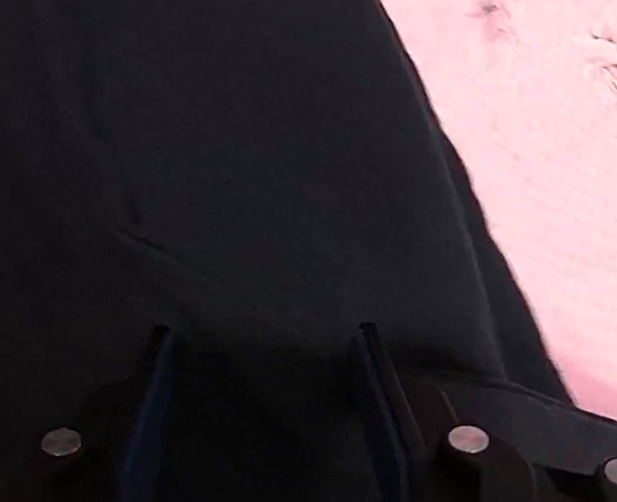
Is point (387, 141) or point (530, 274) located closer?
point (387, 141)

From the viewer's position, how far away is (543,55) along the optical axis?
0.24 meters

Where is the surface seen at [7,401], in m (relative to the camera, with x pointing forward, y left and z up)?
(0.109, 0.070, -0.037)

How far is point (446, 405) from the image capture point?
94 mm

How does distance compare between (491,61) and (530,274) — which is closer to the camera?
(530,274)

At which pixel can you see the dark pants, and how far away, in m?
[137, 93], 0.136 m

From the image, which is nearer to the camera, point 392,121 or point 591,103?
point 392,121

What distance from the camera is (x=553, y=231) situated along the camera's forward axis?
0.686 feet

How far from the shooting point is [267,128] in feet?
0.46

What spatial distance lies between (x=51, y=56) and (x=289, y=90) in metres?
0.07

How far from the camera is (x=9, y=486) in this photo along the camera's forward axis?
0.212 ft

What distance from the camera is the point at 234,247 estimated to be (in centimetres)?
13.6

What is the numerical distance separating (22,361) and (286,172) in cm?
8.4

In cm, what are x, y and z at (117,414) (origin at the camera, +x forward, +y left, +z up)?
(8.7, 3.3, -2.9)

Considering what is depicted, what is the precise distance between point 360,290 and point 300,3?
8.6 centimetres

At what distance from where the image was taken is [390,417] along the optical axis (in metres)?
0.09

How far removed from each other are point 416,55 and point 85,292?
16.2 cm

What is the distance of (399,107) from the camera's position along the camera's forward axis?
149mm
